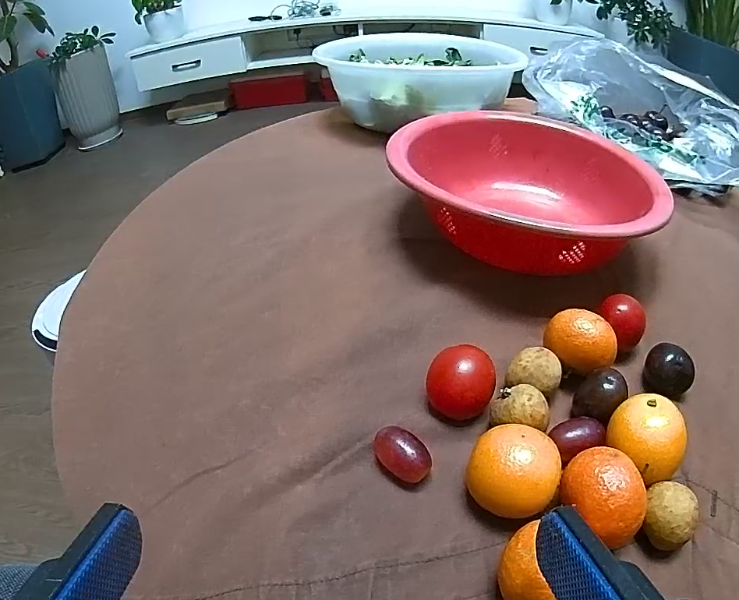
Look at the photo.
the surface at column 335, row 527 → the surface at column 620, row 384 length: 0.138 metres.
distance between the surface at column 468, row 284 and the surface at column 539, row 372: 0.090 metres.
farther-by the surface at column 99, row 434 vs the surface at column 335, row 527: 0.036 metres.
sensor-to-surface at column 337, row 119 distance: 0.530 metres.
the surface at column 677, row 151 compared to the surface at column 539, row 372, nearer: The surface at column 539, row 372.
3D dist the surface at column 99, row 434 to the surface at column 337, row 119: 0.436 metres.
